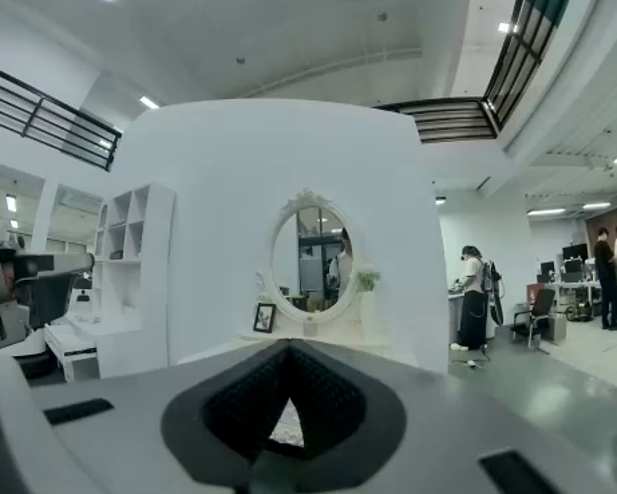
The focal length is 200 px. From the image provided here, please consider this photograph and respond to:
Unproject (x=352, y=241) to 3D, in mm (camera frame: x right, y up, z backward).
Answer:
(229, 28, -1039)

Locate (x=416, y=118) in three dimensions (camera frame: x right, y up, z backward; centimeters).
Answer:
(204.2, 234.9, -316.3)

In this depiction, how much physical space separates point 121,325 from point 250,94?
6159 mm

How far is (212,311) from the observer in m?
1.275

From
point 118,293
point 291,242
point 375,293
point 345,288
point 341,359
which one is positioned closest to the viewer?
point 341,359

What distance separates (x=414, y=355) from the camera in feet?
2.895

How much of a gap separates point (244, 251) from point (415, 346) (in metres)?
1.119

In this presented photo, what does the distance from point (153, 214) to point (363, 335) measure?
1727 mm

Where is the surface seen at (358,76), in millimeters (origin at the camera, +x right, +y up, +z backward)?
(1336, 4288, -4189)

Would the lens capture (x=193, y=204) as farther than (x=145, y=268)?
Yes

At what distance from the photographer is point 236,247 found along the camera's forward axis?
50.84 inches

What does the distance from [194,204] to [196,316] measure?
2.962 ft

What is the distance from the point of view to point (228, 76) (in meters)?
4.103

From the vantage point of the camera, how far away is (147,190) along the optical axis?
4.468ft

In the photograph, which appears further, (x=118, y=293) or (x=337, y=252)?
(x=118, y=293)

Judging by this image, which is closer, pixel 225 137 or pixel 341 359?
pixel 341 359

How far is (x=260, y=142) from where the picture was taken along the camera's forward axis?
1387 millimetres

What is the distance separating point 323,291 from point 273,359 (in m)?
1.028

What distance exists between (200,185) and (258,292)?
3.507 feet

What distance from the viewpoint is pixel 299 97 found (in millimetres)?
4746

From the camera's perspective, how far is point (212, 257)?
1344 mm

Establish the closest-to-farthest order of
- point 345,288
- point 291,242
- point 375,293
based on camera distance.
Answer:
point 375,293 < point 345,288 < point 291,242

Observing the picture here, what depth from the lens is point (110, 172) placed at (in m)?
2.361
